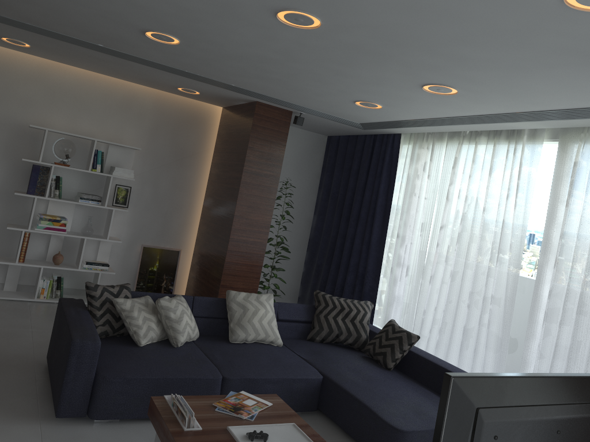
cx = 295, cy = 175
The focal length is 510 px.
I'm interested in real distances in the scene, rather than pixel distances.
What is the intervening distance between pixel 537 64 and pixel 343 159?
409 cm

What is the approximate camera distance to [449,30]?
2.56 metres

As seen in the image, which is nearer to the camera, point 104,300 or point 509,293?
point 104,300

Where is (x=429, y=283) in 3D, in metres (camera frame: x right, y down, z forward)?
(1.34, 1.08, 5.08)

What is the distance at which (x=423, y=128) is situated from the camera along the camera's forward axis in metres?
5.25

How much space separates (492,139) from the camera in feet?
15.9

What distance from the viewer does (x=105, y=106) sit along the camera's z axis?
588cm

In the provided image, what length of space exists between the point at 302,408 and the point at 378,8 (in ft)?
9.43

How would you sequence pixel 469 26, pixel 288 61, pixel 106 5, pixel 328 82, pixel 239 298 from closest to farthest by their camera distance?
pixel 469 26 < pixel 106 5 < pixel 288 61 < pixel 328 82 < pixel 239 298

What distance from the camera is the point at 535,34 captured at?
2412mm

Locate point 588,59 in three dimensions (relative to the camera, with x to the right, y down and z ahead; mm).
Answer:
(1494, -591, 2589)

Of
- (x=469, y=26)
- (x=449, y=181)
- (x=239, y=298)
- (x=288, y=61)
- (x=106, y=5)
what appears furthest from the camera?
(x=449, y=181)

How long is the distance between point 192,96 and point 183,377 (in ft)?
11.8

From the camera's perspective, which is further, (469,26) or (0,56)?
(0,56)

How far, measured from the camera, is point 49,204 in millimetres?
5618

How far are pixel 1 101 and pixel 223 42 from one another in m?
3.19

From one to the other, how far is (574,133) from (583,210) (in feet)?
2.09

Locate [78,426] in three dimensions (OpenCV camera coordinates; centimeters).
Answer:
(-129, 149, 303)

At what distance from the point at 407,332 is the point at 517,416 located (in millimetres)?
3496

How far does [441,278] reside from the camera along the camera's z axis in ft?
16.4

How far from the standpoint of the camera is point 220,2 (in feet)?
9.15

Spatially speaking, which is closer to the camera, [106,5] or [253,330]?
[106,5]

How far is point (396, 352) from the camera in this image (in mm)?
4268
